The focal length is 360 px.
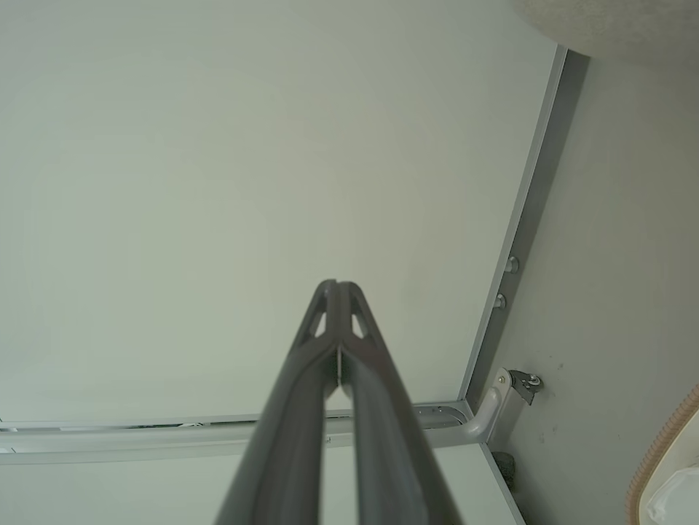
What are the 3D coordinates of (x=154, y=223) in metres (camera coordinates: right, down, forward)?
(-0.353, -0.070, 0.624)

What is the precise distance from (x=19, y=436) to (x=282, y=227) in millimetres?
819

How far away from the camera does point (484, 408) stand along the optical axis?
81.5 centimetres

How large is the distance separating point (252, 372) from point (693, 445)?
74.5 centimetres

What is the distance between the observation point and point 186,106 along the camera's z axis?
546 millimetres

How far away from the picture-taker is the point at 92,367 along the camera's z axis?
2.470 ft

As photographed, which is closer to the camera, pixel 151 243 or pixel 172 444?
pixel 151 243

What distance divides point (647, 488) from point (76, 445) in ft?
3.448

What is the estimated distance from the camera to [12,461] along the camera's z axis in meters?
0.720

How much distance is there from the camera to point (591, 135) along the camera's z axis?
630 mm

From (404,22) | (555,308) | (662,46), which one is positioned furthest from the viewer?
(555,308)

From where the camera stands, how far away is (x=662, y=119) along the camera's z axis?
0.506m

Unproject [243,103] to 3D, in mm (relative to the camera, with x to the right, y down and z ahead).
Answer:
(-170, -255, 563)

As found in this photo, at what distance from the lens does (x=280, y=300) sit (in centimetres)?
75.1

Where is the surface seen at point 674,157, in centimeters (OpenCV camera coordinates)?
(43.9, -14.1, 49.2)

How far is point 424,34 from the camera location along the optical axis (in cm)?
55.7

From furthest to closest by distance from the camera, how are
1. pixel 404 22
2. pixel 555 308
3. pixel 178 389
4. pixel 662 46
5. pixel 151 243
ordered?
1. pixel 178 389
2. pixel 555 308
3. pixel 151 243
4. pixel 404 22
5. pixel 662 46

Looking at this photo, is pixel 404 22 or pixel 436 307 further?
pixel 436 307

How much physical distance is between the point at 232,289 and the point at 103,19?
484 mm

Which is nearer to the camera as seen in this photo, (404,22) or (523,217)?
(404,22)

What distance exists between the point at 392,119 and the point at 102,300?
0.652m

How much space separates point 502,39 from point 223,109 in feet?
1.506

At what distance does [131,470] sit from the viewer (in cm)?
74.0
